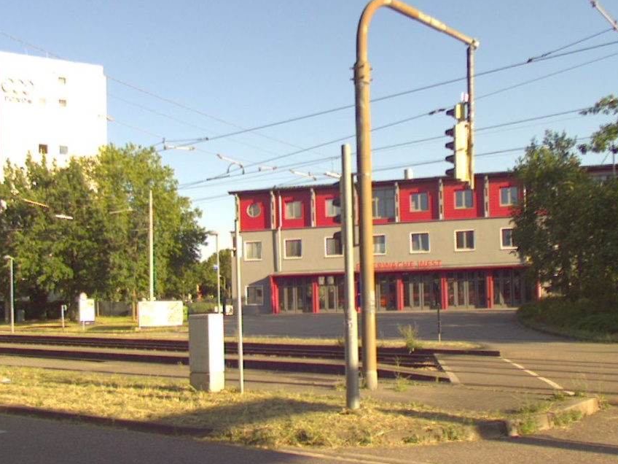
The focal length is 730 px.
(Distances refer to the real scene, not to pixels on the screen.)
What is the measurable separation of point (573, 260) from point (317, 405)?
44475 mm

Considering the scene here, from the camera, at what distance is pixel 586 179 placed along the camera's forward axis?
150 ft

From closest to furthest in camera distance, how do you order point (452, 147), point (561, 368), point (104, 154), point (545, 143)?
1. point (452, 147)
2. point (561, 368)
3. point (545, 143)
4. point (104, 154)

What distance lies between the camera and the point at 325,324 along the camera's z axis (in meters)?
54.1

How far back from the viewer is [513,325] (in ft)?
150

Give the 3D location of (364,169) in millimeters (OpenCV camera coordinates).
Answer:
(842, -937, 11652)

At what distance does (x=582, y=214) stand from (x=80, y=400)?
36957 mm

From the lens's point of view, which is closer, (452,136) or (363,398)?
(363,398)

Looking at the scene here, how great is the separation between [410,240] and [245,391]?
58.5 meters

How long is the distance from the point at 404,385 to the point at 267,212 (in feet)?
198

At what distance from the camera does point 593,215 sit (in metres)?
41.3

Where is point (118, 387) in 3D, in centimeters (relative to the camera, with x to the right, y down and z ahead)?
(-327, 258, 1211)

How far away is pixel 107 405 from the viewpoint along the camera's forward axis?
9.72 m

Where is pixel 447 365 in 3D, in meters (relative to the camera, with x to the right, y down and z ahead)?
(3.39, 3.21, 18.11)

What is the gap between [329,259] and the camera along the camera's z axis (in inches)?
2741

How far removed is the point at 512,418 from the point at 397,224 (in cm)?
6085

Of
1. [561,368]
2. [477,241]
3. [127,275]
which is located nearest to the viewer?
[561,368]

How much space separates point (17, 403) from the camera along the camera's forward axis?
986cm

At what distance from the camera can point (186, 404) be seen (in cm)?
962

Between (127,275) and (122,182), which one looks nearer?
(127,275)

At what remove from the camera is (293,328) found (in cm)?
5212

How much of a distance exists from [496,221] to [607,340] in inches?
1382
